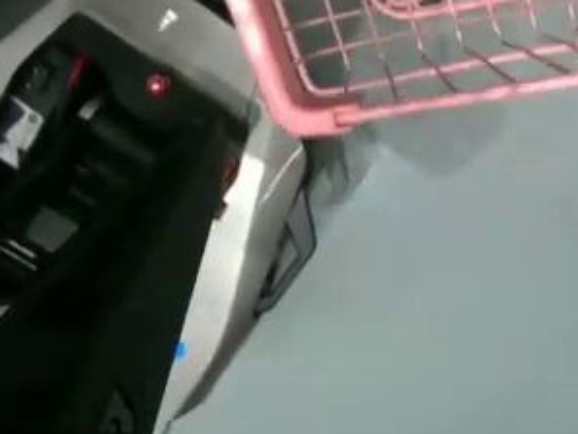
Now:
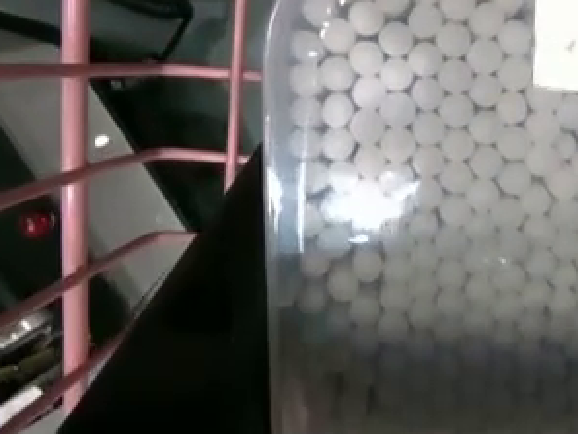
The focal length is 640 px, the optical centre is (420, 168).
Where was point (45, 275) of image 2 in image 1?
[179, 121]
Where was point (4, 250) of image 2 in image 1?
[143, 112]
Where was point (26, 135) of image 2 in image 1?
[125, 26]
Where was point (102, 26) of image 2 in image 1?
out of view
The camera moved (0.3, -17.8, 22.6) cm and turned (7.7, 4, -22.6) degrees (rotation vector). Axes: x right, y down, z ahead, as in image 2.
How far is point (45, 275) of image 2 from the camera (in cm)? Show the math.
Match in image 1: (179, 121)
Lens distortion: small
With the camera's turn undone = (179, 121) rotated by (-7.7, -4, 22.6) degrees = (151, 105)
Shift in y = 105 - 275 = -170 px
Pixels from centre = 105 - 168 = -63 px
Depth = (focal length * move down - pixels from centre * move ahead) / shift = (640 * (-17.8) - (-63) * 22.6) / (-170) = (-11392 - (-1423.8)) / (-170) = -9968.2 / (-170) = 58.6 cm
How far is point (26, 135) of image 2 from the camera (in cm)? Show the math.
Match in image 1: (125, 26)
Lens distortion: small
With the camera's turn undone = (125, 26) rotated by (-7.7, -4, 22.6) degrees = (142, -1)
Shift in y = -1 - 135 = -136 px
Pixels from centre = -1 - 168 = -169 px
Depth = (focal length * move down - pixels from centre * move ahead) / shift = (640 * (-17.8) - (-169) * 22.6) / (-136) = (-11392 - (-3819.4)) / (-136) = -7572.6 / (-136) = 55.7 cm
